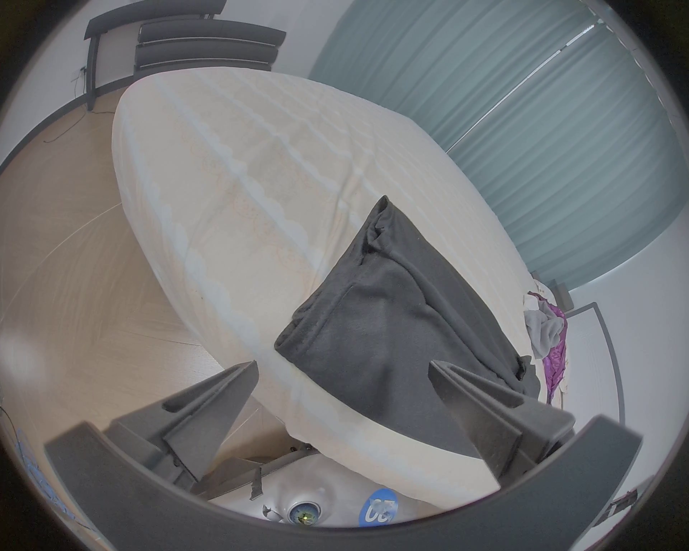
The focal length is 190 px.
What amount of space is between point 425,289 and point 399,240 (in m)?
0.06

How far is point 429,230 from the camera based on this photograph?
0.929ft

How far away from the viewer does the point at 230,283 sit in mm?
110

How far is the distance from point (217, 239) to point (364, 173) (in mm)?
215

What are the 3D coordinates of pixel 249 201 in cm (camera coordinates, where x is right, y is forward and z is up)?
(-7.8, 13.7, 6.0)

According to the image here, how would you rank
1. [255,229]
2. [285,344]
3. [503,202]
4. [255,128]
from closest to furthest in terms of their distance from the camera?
[285,344] → [255,229] → [255,128] → [503,202]

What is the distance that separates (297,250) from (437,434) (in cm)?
21.3

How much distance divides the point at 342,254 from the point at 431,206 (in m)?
0.27

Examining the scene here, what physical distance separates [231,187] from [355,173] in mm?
164

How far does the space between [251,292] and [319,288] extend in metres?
0.05

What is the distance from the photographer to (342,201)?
195mm

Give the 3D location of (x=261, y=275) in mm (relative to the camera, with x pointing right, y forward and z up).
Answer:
(-56, 121, -1)

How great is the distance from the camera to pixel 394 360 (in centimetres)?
14.3

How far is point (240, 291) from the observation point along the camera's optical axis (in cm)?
11.1

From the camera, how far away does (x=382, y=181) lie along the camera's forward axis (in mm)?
270

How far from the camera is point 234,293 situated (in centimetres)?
10.9

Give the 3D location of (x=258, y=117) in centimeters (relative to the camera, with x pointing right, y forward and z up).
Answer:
(-11.4, 18.9, 20.9)

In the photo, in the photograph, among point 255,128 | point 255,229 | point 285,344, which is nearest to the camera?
point 285,344

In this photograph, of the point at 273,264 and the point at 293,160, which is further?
the point at 293,160

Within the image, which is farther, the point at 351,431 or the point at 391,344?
the point at 391,344

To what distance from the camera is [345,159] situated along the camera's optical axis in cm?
24.2

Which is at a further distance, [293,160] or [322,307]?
[293,160]

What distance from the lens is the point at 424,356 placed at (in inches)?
6.42
